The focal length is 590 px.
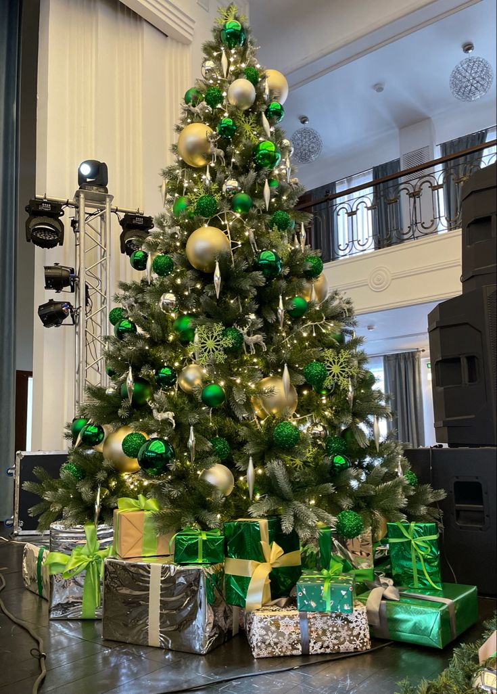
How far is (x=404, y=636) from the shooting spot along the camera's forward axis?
169 centimetres

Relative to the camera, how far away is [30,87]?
6762mm

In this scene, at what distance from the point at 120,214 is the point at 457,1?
3.81 meters

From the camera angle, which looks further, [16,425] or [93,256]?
[16,425]

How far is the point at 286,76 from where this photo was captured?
20.8 ft

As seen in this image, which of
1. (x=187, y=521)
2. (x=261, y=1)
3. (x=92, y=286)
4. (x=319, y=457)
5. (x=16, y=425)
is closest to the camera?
(x=187, y=521)

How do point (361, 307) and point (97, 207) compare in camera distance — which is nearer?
point (97, 207)

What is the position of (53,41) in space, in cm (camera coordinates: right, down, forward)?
(-144, -225, 432)

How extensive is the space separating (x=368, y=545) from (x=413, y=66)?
22.3 feet

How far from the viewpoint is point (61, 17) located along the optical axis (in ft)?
14.4

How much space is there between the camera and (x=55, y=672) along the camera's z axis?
1547 mm

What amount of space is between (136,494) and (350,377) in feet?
3.14

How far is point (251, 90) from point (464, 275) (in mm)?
1199

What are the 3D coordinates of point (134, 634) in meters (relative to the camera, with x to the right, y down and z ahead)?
(-0.34, 0.86, 1.75)

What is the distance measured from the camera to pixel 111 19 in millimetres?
4523

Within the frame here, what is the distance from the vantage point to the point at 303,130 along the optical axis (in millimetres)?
7816

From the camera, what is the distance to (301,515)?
1.82m

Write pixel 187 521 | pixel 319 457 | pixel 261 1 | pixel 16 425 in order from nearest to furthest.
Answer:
pixel 187 521 → pixel 319 457 → pixel 261 1 → pixel 16 425

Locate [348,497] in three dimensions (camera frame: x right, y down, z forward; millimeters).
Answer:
(342, 515, 2006)

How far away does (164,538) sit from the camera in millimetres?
1896

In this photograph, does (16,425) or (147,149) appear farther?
(16,425)

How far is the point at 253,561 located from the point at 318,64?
19.0 ft

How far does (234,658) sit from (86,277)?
3.08m
